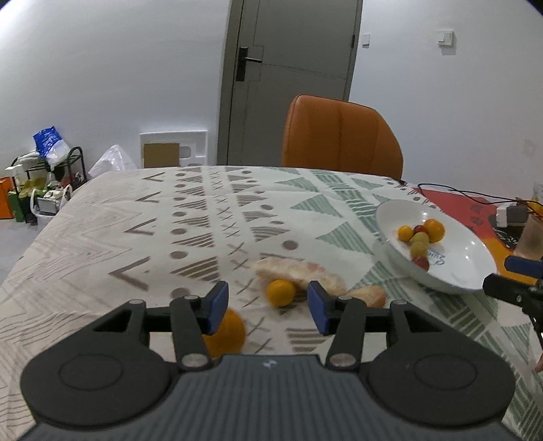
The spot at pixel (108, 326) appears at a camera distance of 72 millimeters.
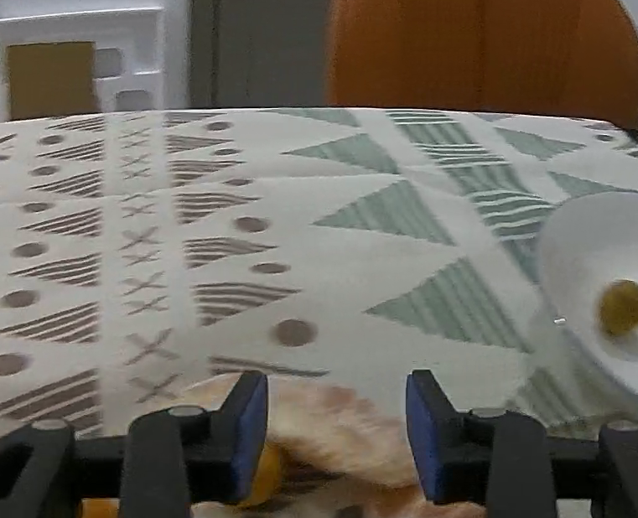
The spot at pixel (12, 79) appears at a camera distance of 1447 millimeters.
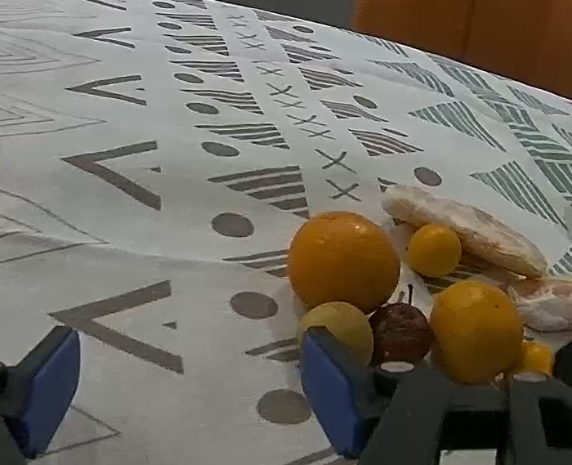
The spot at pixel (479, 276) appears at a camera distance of 286 millimeters.
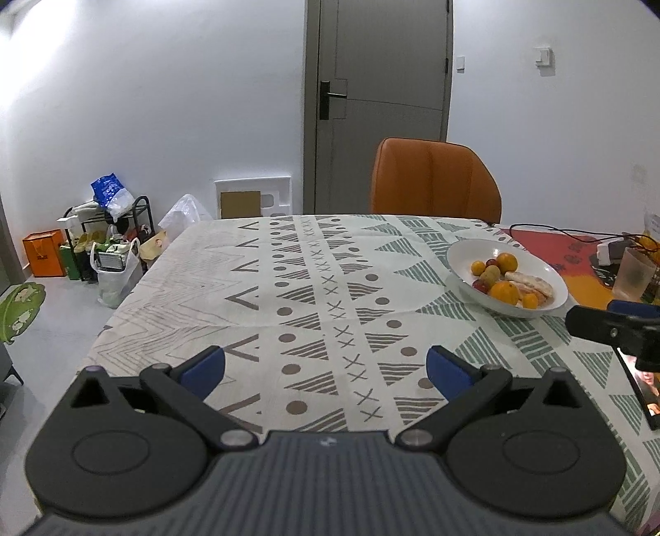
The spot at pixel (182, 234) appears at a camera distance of 561 millimeters.
